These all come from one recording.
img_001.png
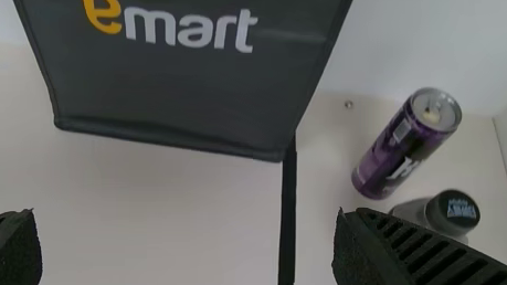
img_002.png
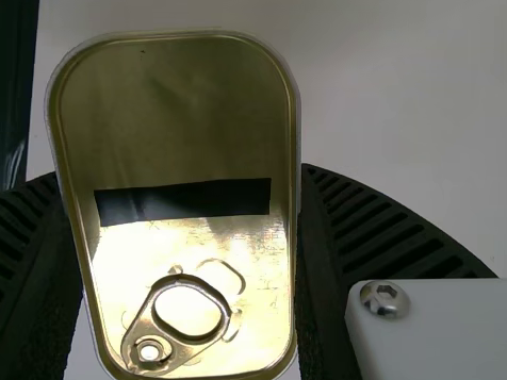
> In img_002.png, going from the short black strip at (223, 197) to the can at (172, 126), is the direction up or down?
up
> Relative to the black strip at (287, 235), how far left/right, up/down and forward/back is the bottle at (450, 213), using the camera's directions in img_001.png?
0.113 m right / 0.033 m up / 0.154 m back
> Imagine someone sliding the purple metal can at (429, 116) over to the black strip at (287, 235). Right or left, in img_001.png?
left
